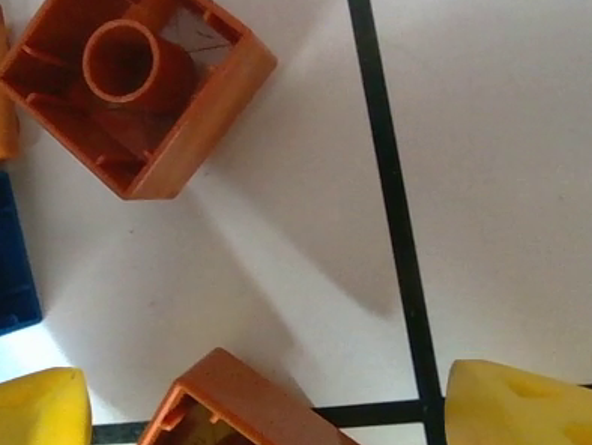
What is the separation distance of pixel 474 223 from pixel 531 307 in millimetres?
16

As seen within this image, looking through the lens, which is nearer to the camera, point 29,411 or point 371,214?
point 29,411

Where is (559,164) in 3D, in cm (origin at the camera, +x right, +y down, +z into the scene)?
(4.2, -0.9, 9.8)

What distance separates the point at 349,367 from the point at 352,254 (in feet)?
0.06

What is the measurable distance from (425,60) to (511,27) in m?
0.01

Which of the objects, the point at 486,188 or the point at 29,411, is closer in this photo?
the point at 29,411

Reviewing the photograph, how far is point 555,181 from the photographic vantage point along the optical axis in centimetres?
9.8

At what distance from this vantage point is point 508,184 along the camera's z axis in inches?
3.92

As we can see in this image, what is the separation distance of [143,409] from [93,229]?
0.04 m

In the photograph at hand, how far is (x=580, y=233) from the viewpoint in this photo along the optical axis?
0.10 m

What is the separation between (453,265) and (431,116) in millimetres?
25

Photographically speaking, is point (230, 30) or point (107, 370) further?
point (107, 370)

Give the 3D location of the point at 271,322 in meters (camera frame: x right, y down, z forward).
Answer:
(-0.005, 0.018, 0.108)

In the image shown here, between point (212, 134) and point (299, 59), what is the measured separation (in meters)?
0.02

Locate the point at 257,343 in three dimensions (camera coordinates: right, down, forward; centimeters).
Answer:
(-0.7, 2.2, 10.9)

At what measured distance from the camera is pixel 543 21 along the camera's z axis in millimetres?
97

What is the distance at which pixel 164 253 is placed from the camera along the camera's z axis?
11.1cm

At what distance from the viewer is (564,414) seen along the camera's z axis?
0.252 feet

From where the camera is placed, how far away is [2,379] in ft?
0.39

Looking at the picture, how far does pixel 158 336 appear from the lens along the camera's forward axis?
11.2 cm

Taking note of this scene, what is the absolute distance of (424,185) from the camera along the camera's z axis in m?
0.10
